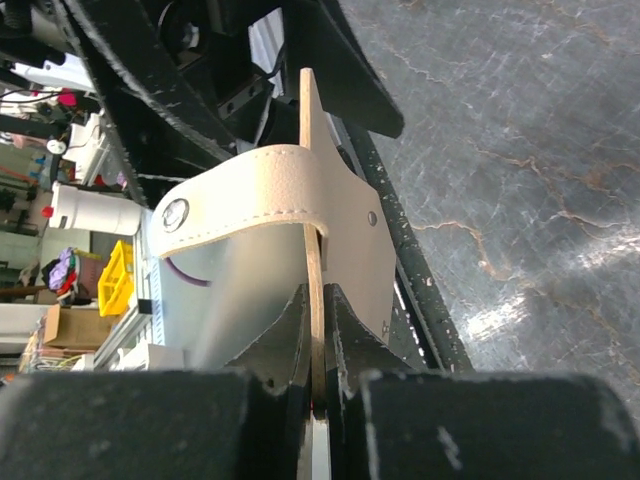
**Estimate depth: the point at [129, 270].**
295 centimetres.

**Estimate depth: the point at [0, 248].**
466 centimetres.

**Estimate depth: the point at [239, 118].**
23 centimetres.

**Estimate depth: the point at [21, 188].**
486 centimetres.

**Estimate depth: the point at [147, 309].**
79 centimetres.

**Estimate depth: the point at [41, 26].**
22 centimetres.

